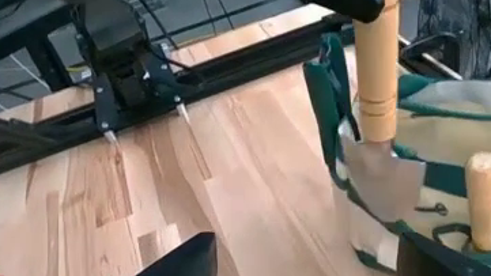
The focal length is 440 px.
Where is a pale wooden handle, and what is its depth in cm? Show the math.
Pixel: (378, 31)
Endpoints: (355, 35), (397, 35)
Apparent span = 397 - 355 = 42 px
Actual span ≈ 1.6 cm
Distance from the camera = focal length × actual span / apparent span = 440 × 1.6 / 42 = 16.8 cm
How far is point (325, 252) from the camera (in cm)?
42.2
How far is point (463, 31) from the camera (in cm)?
167.1
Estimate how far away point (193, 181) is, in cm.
53.2
